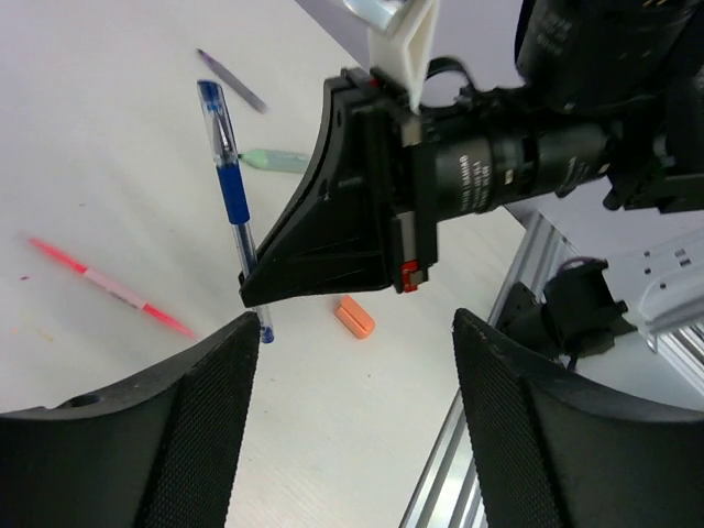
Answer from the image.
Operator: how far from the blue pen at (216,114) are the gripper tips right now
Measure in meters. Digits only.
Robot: 0.107
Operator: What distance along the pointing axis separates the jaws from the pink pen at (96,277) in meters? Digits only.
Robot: 0.119
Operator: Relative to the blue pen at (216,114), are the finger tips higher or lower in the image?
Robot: lower
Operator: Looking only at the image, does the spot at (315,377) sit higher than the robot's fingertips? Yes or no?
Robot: no
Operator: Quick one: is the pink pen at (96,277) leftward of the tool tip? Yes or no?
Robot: yes
